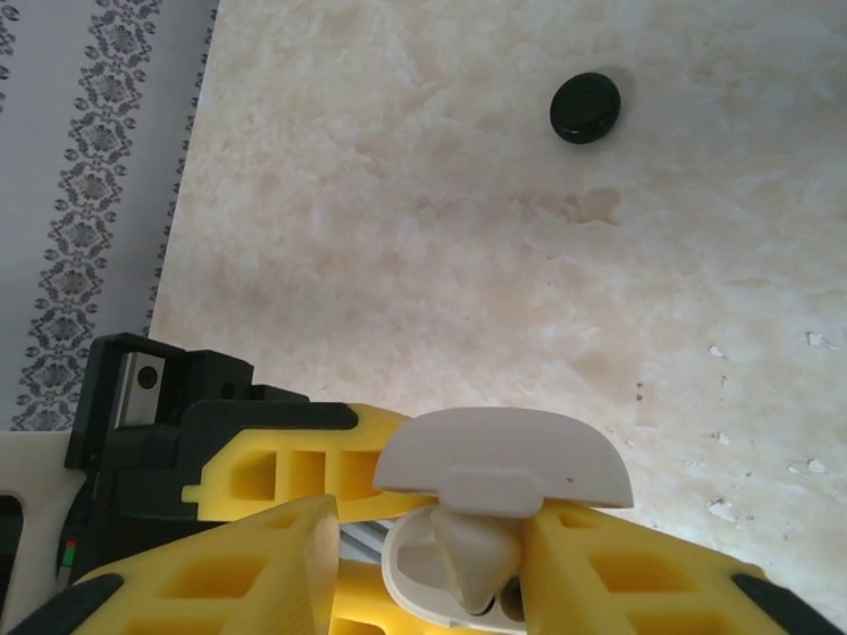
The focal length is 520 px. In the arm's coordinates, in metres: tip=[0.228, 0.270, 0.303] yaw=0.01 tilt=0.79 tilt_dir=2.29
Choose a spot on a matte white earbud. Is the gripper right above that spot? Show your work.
Matte white earbud: at (470, 557)
Spot straight below the gripper: (427, 519)
Offset right in the image ≈ 0.010 m
Offset up in the image ≈ -0.005 m
Image right, in the arm's axes = (cos(yaw), sin(yaw)) = (cos(0.01), sin(0.01)) = (1.000, 0.010)
Image up, in the arm's axes = (-sin(yaw), cos(yaw)) = (-0.010, 1.000)
Move = offset right × image right + offset up × image up = 0.010 × (1.000, 0.010) + (-0.005) × (-0.010, 1.000) = (0.010, -0.005) m
New position = tip + move = (0.228, 0.270) + (0.010, -0.005) = (0.238, 0.265) m
Distance to move = √(0.010² + (-0.005)²) = 0.011 m
Lined up (within 0.02 m)? 0.011 < 0.02, so yes
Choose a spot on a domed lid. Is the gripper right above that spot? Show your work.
Domed lid: at (503, 463)
Spot straight below the gripper: (427, 519)
Offset right in the image ≈ 0.017 m
Offset up in the image ≈ 0.012 m
Image right, in the arm's axes = (cos(yaw), sin(yaw)) = (cos(0.01), sin(0.01)) = (1.000, 0.010)
Image up, in the arm's axes = (-sin(yaw), cos(yaw)) = (-0.010, 1.000)
Move = offset right × image right + offset up × image up = 0.017 × (1.000, 0.010) + 0.012 × (-0.010, 1.000) = (0.017, 0.012) m
New position = tip + move = (0.228, 0.270) + (0.017, 0.012) = (0.245, 0.282) m
Distance to move = √(0.017² + 0.012²) = 0.021 m
Lined up (within 0.02 m)? 0.021 ≥ 0.02, so no
